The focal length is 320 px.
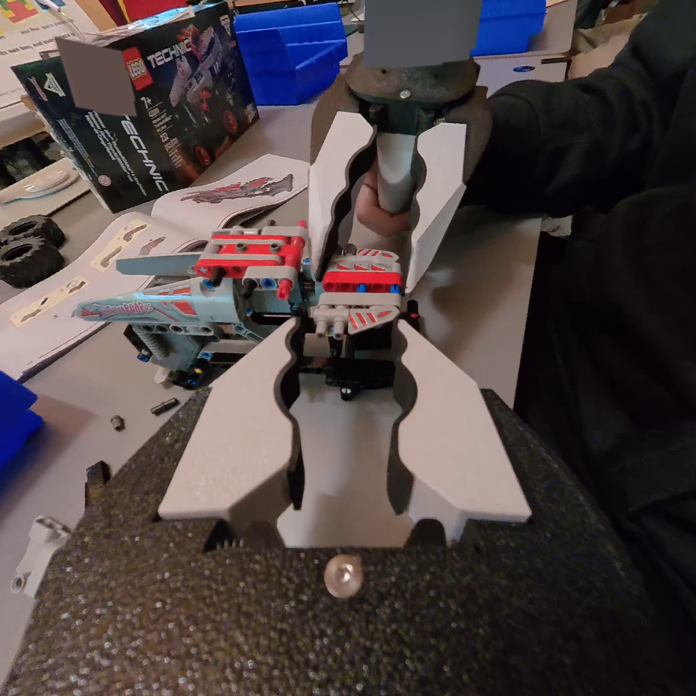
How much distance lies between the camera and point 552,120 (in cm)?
26.2

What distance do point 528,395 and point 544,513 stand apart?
8.47 inches

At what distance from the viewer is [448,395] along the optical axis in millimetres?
92

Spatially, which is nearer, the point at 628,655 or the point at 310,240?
the point at 628,655

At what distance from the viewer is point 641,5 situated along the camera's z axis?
978 mm

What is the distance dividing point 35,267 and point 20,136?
169 mm

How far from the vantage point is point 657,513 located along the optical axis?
0.556 feet

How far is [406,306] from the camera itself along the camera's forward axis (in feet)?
0.71

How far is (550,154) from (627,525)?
0.906ft

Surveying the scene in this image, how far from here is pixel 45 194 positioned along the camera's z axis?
46.0 centimetres

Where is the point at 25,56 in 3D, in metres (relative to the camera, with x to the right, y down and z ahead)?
(-0.362, -0.327, 0.368)

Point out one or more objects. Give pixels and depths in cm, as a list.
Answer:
- grey table (473, 325): 22.3 cm

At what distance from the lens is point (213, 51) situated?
450mm

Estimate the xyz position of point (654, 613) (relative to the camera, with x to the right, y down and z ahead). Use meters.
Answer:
(0.168, 0.146, 0.172)

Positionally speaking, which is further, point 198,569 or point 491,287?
point 491,287

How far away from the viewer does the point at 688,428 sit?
0.16 meters

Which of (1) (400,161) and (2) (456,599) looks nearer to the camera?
(2) (456,599)

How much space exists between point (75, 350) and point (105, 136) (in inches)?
10.18
